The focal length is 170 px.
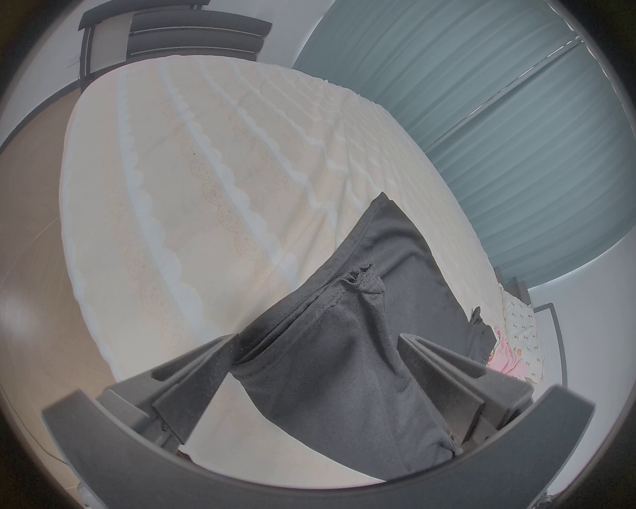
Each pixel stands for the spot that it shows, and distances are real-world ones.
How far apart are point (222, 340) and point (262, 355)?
33 millimetres

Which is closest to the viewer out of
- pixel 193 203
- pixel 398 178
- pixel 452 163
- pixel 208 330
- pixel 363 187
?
pixel 208 330

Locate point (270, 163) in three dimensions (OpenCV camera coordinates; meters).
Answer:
(-0.053, -0.103, 0.178)

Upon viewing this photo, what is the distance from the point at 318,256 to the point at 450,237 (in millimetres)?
505

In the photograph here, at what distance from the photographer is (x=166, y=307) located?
0.286ft

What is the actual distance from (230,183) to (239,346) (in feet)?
0.450

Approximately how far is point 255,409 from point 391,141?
0.748 m

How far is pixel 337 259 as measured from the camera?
0.170 m

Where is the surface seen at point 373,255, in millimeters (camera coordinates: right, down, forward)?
(66, 1, 197)

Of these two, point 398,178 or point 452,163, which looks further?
point 452,163

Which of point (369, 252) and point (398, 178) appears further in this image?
point (398, 178)

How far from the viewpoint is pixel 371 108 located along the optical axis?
66.8 centimetres

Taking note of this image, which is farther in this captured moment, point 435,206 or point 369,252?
point 435,206

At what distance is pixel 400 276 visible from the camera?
8.38 inches

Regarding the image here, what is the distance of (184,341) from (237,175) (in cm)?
14.8

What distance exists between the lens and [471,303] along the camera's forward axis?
380 mm

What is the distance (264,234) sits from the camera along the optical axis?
144 mm

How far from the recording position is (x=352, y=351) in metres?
0.135

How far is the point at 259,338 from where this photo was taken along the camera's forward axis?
0.348 ft

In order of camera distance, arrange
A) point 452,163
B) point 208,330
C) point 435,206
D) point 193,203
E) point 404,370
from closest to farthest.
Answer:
point 208,330
point 193,203
point 404,370
point 435,206
point 452,163

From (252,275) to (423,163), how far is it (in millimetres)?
947

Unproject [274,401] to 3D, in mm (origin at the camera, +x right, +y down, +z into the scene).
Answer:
(-30, 101, 95)

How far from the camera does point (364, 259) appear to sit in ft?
0.616
